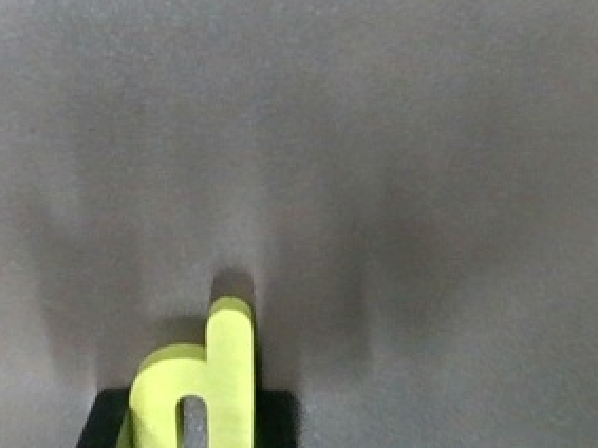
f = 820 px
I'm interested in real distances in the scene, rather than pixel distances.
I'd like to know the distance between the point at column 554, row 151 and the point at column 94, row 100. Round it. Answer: approx. 3 inches
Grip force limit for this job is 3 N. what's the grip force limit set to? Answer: The grip force limit is 3 N.
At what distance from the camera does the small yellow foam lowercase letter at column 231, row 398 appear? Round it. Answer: approx. 6 inches
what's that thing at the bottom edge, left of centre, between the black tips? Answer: a yellow letter
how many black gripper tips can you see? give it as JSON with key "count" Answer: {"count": 2}
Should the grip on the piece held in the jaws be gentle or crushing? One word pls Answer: Gentle
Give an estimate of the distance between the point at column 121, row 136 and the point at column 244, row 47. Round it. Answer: approx. 1 inch
